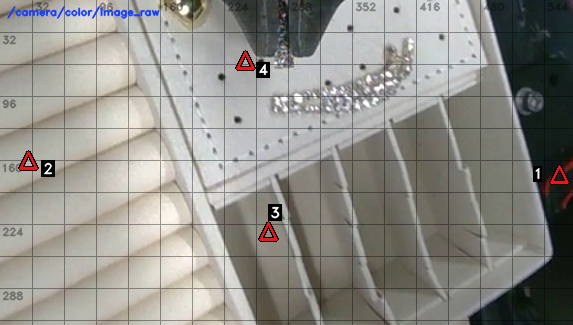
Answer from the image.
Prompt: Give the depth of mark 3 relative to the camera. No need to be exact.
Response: 19 cm

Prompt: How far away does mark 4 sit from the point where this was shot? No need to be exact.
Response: 16 cm

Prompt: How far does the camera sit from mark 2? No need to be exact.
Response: 15 cm

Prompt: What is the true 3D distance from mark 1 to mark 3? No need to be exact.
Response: 18 cm

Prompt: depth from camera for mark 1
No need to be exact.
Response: 30 cm

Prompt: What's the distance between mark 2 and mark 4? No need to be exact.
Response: 6 cm

